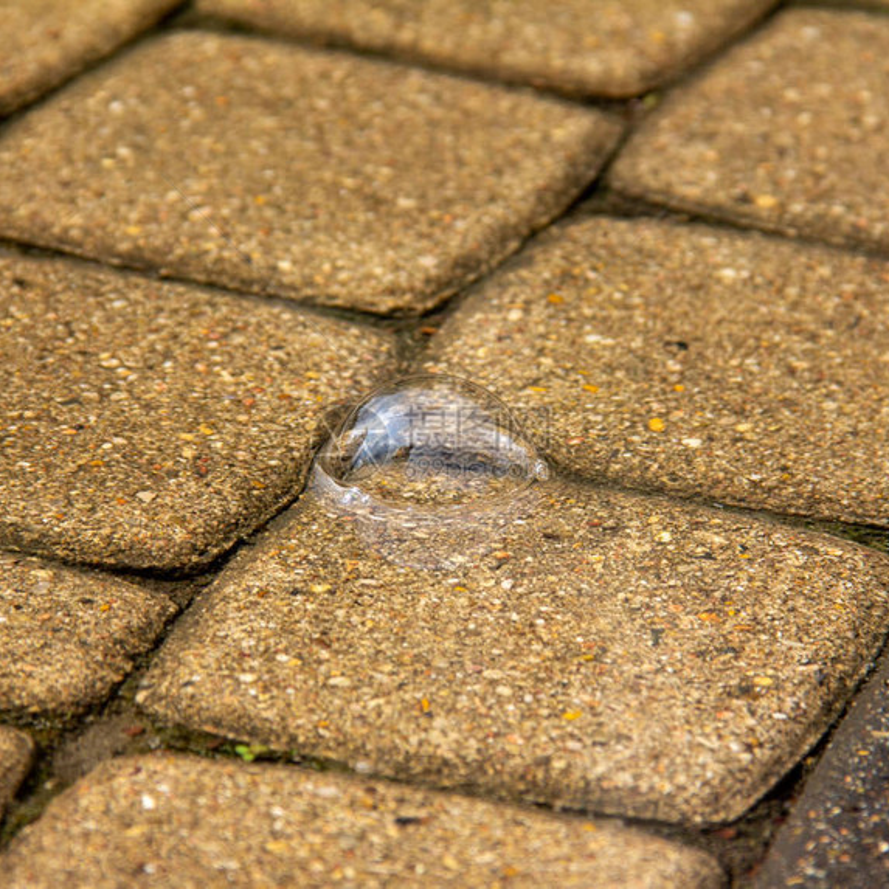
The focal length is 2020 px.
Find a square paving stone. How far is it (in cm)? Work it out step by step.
Location: (540, 655)
Opposite edges: (155, 661), (875, 649)
Apparent size = √((875 − 155)² + (661 − 649)²) = 720 px
True size ≈ 10.9 cm
Distance from the camera = focal length × true size ÷ apparent size = 2020 × 10.9 ÷ 720 = 30.6 cm
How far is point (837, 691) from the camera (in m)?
0.302
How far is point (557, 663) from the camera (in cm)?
30.4
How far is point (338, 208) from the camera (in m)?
0.397
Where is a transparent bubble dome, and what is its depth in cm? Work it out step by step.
Location: (428, 472)
Opposite edges: (314, 472), (546, 469)
Apparent size = √((546 − 314)² + (472 − 469)²) = 232 px
True size ≈ 3.9 cm
Distance from the camera = focal length × true size ÷ apparent size = 2020 × 3.9 ÷ 232 = 34.0 cm
